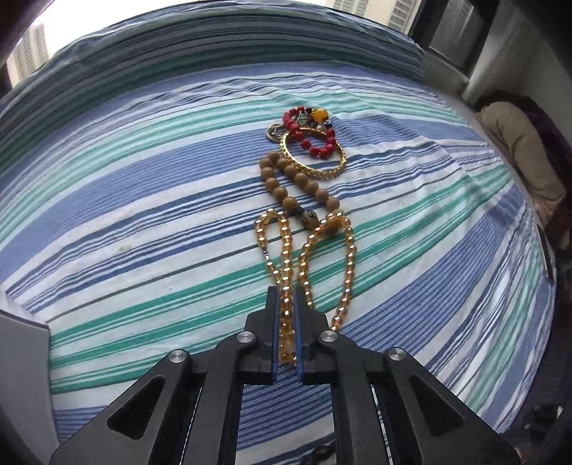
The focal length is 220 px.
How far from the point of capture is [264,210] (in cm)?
16.8

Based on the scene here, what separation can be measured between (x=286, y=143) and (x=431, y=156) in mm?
217

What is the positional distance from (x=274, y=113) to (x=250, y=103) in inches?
1.44

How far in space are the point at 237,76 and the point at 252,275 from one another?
0.997 feet

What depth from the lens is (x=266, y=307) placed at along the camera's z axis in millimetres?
100

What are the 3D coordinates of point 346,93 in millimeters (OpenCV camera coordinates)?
(97, -223, 283)

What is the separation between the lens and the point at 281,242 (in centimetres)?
15.8

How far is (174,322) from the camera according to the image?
122 mm

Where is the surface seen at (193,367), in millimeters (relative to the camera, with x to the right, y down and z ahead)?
(-33, 48, 65)

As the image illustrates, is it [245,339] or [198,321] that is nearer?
[245,339]

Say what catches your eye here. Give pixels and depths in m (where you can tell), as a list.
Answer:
- wooden bead bracelet [297, 182]
- striped bed [143, 200]: 0.156 m
- gold bangle [315, 161]
- box [21, 358]
- amber bead necklace [304, 250]
- red bead bracelet [315, 140]

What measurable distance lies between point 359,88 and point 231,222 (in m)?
0.34

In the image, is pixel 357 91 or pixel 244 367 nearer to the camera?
pixel 244 367

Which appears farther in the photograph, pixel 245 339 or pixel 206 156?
pixel 206 156

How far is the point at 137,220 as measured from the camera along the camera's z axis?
148 mm

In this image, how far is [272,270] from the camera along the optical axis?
0.15 m

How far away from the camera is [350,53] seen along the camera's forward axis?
1.153 feet

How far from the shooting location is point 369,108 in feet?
0.88
